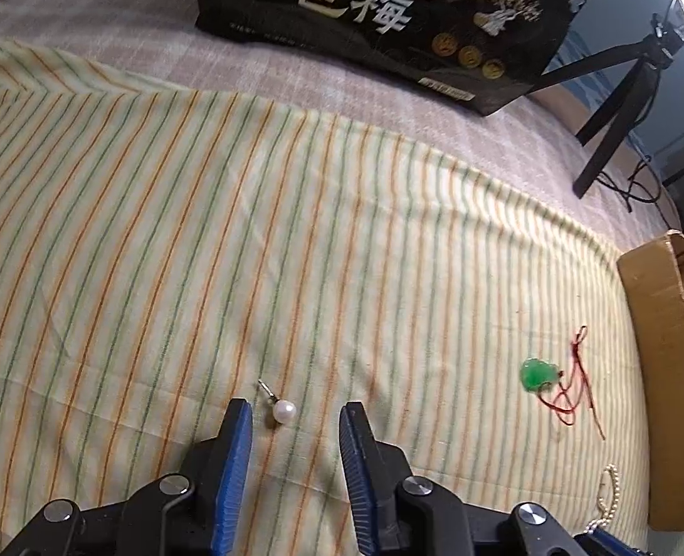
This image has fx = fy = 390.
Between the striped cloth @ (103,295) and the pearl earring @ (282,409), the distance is 0.079 meters.
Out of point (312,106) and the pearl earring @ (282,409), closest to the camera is the pearl earring @ (282,409).
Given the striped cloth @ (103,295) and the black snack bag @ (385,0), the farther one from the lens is the black snack bag.
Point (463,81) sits 0.243 meters from the camera.
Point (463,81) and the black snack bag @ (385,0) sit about 0.082 meters from each other.
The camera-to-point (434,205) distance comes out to 0.204 meters.
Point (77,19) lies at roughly 0.169 meters from the camera.
